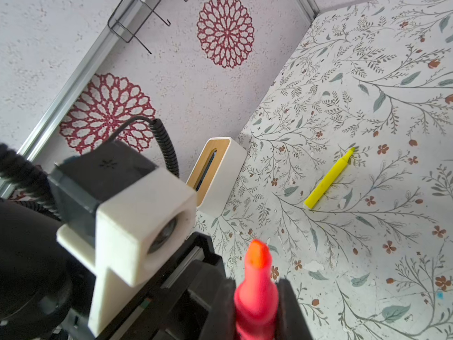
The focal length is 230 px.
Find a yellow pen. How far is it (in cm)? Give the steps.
Location: (340, 165)
Opposite edges: (306, 206), (354, 148)
Span in the image = sqrt((354 - 306)^2 + (206 - 148)^2) = 75 px
Real span: about 11.9 cm
Depth = focal length * real span / span in the image = 230 * 11.9 / 75 = 36.5 cm
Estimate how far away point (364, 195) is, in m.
0.338
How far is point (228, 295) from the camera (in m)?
0.077
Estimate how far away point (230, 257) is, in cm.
46.2
